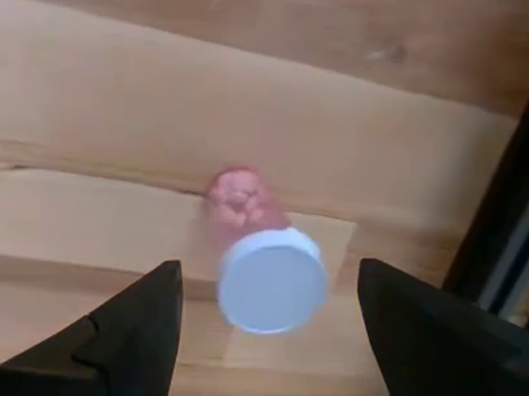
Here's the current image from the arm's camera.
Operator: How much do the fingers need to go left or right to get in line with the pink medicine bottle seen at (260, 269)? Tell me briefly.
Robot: For the pink medicine bottle seen at (260, 269): 0.5 centimetres left.
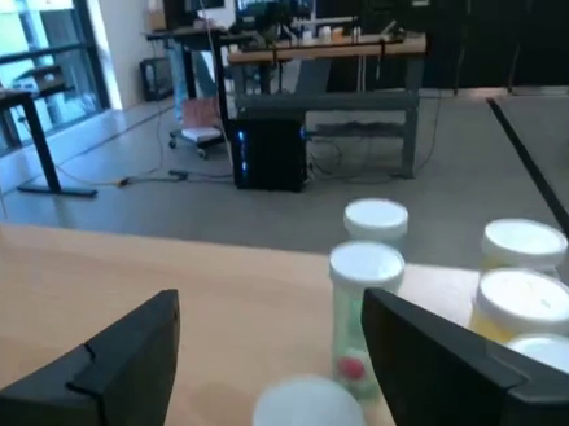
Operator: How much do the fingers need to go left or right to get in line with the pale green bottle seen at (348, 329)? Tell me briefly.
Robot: For the pale green bottle seen at (348, 329): 3.2 centimetres right.
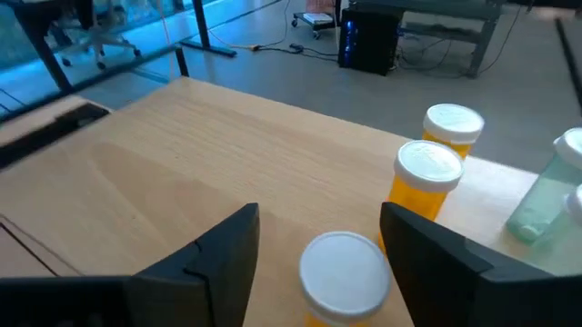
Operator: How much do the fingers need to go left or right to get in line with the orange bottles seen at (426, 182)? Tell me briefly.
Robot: For the orange bottles seen at (426, 182): 4.1 centimetres right.
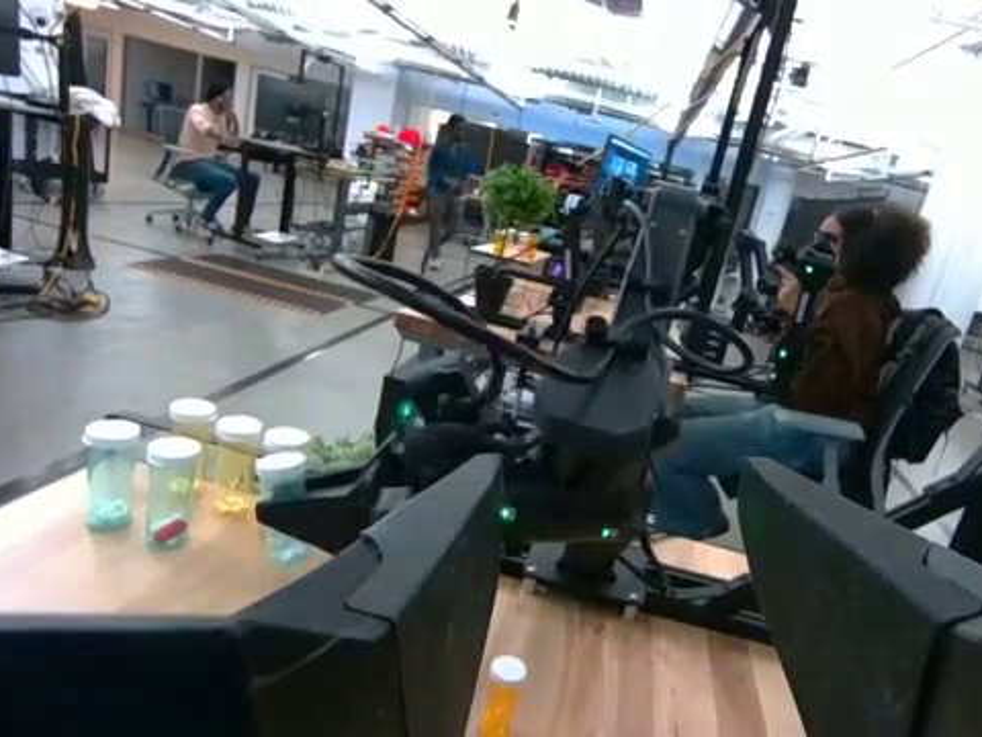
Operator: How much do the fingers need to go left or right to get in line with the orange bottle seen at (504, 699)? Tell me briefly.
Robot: For the orange bottle seen at (504, 699): 6.0 centimetres left.
